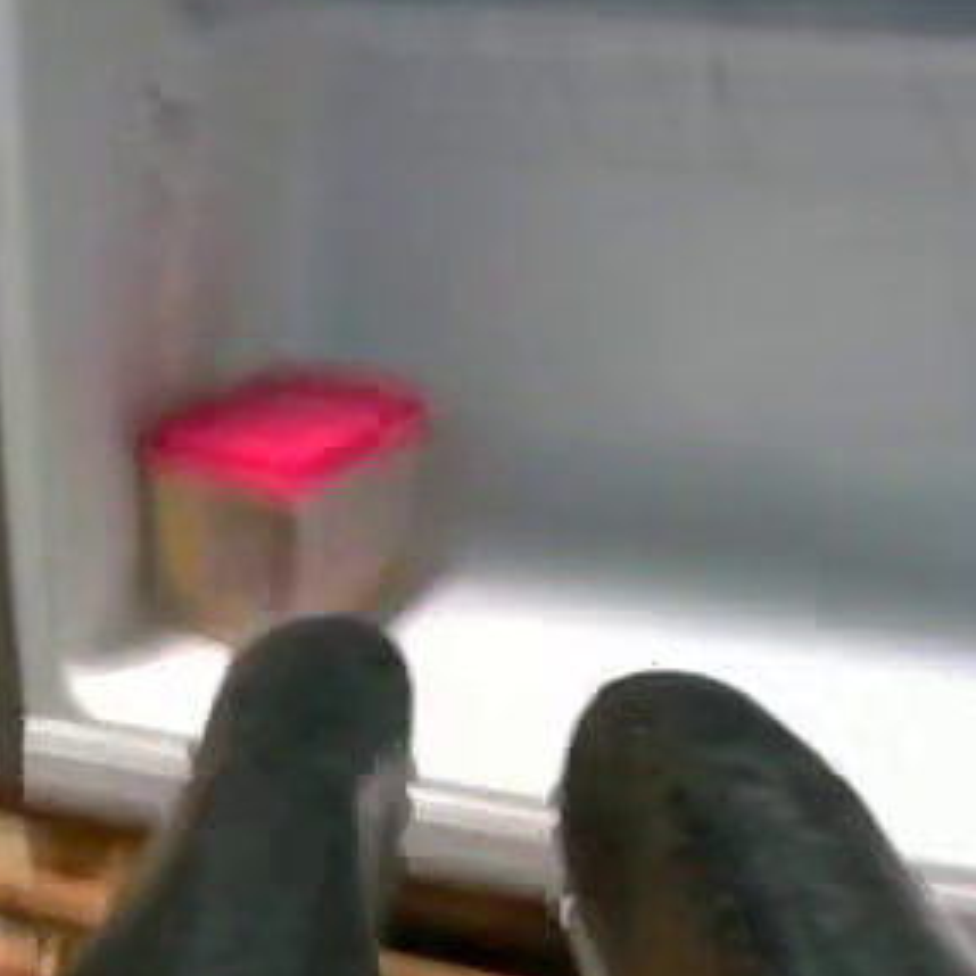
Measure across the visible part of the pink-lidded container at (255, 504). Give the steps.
Physical span ≈ 8.2 cm
Edges: (152, 517), (416, 485)
Apparent span = √((416 − 152)² + (517 − 485)²) = 266 px
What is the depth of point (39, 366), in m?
0.338
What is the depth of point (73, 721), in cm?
38.2
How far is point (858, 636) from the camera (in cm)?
45.5
